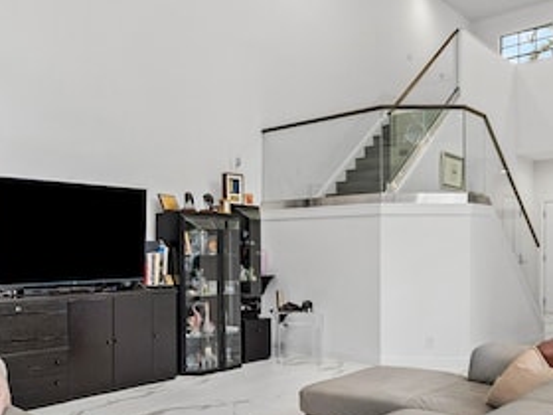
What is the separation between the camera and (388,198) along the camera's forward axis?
248 inches

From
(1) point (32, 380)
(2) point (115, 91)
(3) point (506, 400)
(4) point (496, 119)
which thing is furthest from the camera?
(4) point (496, 119)

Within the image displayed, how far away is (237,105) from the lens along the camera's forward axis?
6.78 metres

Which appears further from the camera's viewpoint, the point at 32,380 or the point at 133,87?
the point at 133,87

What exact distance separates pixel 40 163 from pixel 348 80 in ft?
16.9

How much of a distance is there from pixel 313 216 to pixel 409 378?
3.48 m

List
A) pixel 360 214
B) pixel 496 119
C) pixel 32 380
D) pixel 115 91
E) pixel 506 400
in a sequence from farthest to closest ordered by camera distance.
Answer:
pixel 496 119
pixel 360 214
pixel 115 91
pixel 32 380
pixel 506 400

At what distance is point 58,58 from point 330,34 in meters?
4.45

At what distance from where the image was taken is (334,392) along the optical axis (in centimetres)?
321

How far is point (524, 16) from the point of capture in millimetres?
11825

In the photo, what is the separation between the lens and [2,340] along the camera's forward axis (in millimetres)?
4046

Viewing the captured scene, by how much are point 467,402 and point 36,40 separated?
4.26m

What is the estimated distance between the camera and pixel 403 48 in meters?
10.1

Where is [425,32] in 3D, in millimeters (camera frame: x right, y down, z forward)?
(2524, -3032, 10714)

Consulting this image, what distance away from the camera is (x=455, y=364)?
617 centimetres

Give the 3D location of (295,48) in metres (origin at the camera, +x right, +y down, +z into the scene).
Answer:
(0.20, -2.06, 7.74)

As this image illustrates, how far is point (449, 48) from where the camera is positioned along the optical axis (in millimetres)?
8693

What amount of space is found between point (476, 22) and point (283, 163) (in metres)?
7.18

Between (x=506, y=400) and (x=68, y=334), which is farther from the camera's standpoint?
(x=68, y=334)

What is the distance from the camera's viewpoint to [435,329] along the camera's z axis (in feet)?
20.6

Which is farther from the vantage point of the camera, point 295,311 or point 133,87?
point 295,311

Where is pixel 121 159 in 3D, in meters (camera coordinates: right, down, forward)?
(-1.51, -0.46, 5.48)

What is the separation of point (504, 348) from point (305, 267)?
3.40 meters
